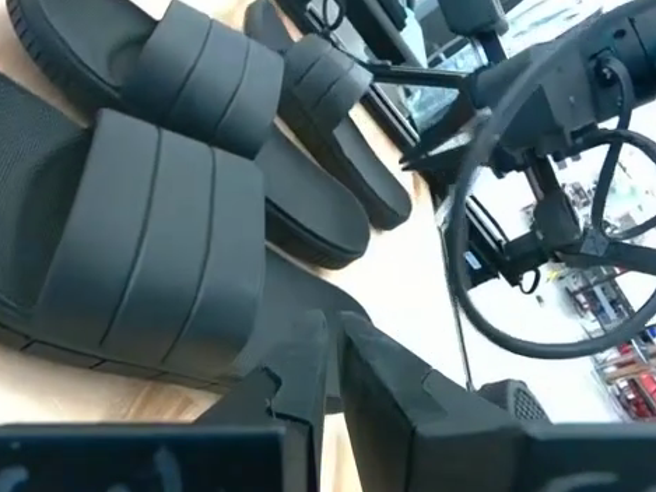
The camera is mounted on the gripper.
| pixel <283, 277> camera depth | 24.8 cm |
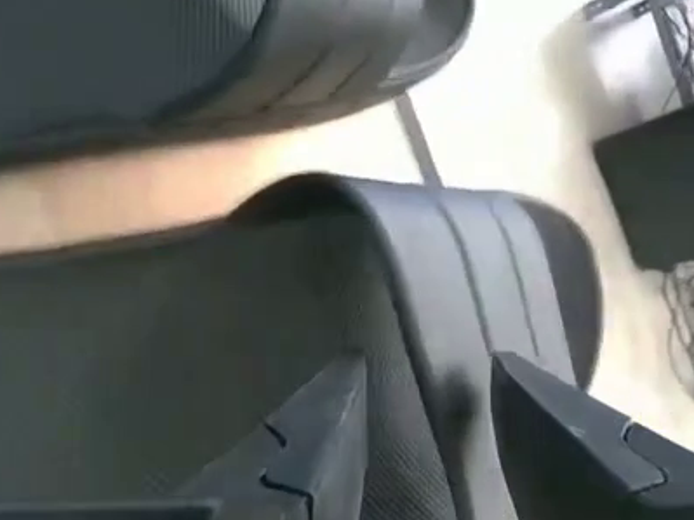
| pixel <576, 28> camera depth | 247.4 cm |
